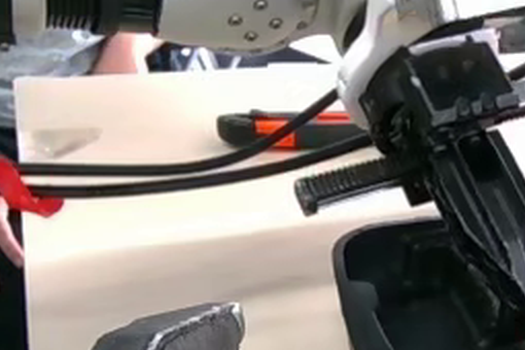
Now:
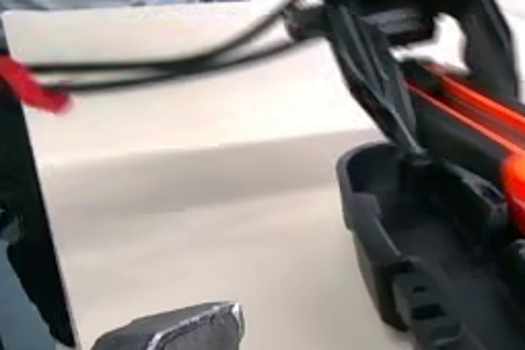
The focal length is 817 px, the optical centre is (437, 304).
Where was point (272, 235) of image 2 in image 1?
[264, 323]
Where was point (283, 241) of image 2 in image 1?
[274, 331]
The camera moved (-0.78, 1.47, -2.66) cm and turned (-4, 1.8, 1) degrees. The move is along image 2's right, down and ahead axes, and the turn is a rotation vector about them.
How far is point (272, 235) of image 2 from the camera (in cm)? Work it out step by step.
Match in image 1: (264, 323)
Lens distortion: small
Without the rotation = (264, 323) rotated by (4, -1.8, -1) degrees = (237, 269)
Disparity in x = 237 − 272 = -35 px
Pixels from centre = 237 − 437 = -200 px
Depth = (focal length × move right − pixels from centre × move ahead) ÷ disparity = (817 × (-0.78) − (-200) × (-2.66)) ÷ (-35) = (-637.26 − 532) ÷ (-35) = -1169.26 ÷ (-35) = 33.4 cm
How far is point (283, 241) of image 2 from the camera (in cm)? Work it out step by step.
Match in image 1: (274, 331)
Lens distortion: small
Without the rotation = (274, 331) rotated by (4, -1.8, -1) degrees = (247, 277)
Disparity in x = 247 − 283 = -36 px
Pixels from centre = 247 − 437 = -190 px
Depth = (focal length × move right − pixels from centre × move ahead) ÷ disparity = (817 × (-0.78) − (-190) × (-2.66)) ÷ (-36) = (-637.26 − 505.4) ÷ (-36) = -1142.66 ÷ (-36) = 31.7 cm
